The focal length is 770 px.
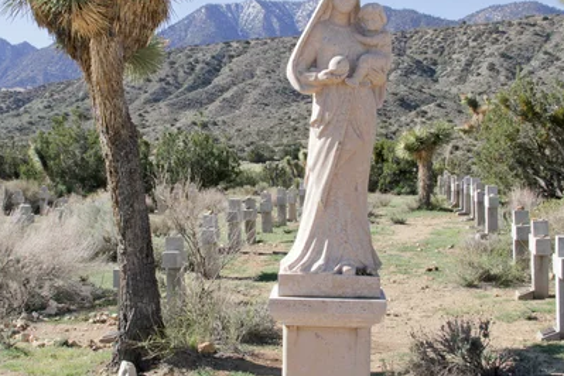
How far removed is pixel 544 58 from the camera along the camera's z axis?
5320 cm

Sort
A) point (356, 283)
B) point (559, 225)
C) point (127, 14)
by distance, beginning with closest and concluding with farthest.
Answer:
point (356, 283)
point (127, 14)
point (559, 225)

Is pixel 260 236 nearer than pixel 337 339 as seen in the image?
No

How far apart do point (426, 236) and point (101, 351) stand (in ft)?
34.8

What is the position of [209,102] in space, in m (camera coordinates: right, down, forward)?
(-5.30, -6.29, 56.32)

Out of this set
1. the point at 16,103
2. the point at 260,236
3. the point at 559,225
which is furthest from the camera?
the point at 16,103

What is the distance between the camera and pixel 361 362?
5289 mm

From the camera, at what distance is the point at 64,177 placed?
86.4 feet

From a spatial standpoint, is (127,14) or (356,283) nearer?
(356,283)

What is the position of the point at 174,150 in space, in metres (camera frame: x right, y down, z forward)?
(-3.56, -1.24, 25.35)

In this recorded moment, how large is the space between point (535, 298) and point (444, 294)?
1239mm

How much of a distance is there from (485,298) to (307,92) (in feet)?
20.1

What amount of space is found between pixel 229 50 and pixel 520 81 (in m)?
48.1

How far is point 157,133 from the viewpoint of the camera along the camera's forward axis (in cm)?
4585

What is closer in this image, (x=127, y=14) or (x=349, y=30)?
(x=349, y=30)

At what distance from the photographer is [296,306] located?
5.22 m

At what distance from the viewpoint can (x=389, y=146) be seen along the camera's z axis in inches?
1211

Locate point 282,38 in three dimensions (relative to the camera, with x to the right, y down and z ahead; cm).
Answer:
(-1, -1292, 6667)

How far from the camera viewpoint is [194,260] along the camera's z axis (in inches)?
454

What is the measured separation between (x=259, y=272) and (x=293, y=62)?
309 inches

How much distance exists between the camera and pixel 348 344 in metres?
5.30

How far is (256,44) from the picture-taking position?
67.2m

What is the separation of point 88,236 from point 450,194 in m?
15.9
